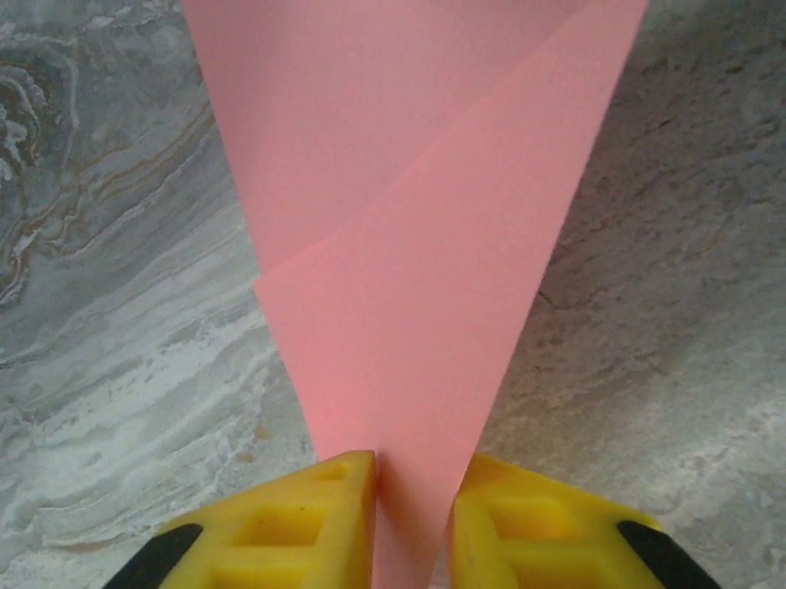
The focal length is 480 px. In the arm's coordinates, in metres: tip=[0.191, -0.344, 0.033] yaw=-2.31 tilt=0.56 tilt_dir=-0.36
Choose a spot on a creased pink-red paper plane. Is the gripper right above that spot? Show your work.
Creased pink-red paper plane: at (408, 138)
Going straight down, the gripper lands at: (405, 476)
Offset right in the image: about -0.002 m
Offset up in the image: about 0.072 m
Image right, in the arm's axes = (cos(yaw), sin(yaw)) = (cos(-2.31), sin(-2.31)) = (-0.674, -0.739)
Image up, in the arm's axes = (-sin(yaw), cos(yaw)) = (0.739, -0.674)
Move = offset right * image right + offset up * image up = -0.002 * (-0.674, -0.739) + 0.072 * (0.739, -0.674) = (0.055, -0.047) m
Goal = tip + move = (0.191, -0.344) + (0.055, -0.047) = (0.246, -0.391) m
Distance to move = sqrt(0.055^2 + (-0.047)^2) = 0.072 m
Lined up (within 0.02 m)? 0.072 >= 0.02, so no
